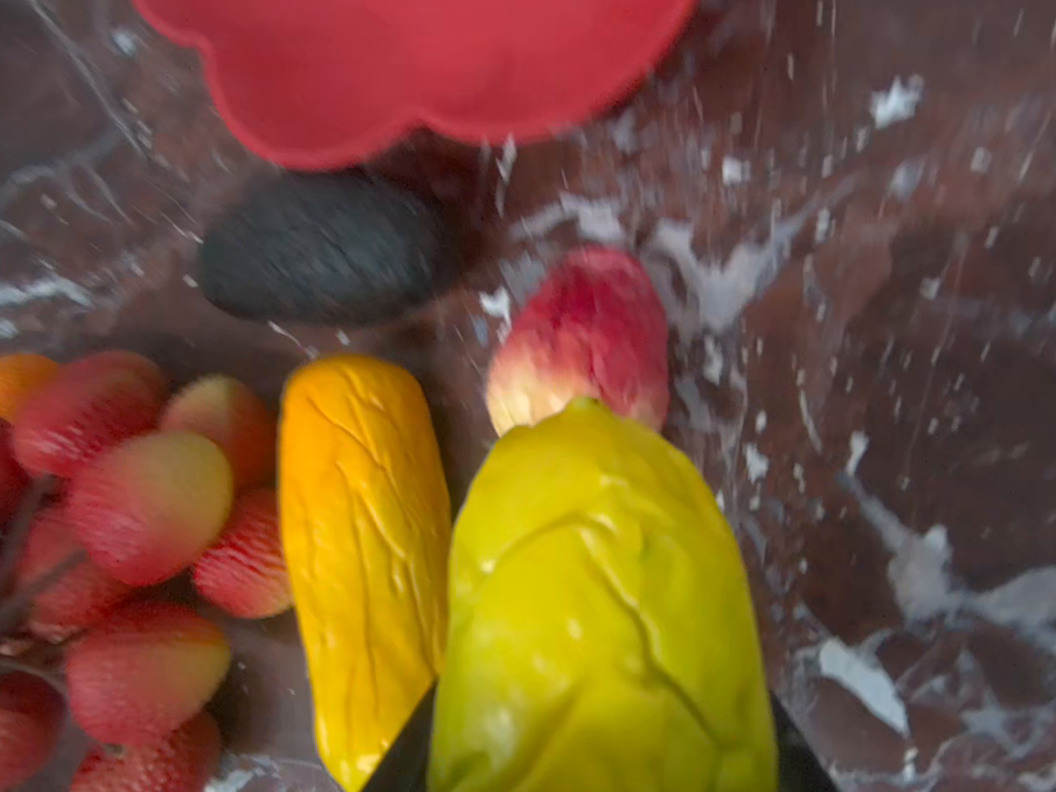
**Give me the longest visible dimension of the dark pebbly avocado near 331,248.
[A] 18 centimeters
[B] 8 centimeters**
[B] 8 centimeters

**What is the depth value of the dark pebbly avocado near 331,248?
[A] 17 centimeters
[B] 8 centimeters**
[A] 17 centimeters

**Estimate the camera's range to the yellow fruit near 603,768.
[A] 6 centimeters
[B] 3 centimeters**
[A] 6 centimeters

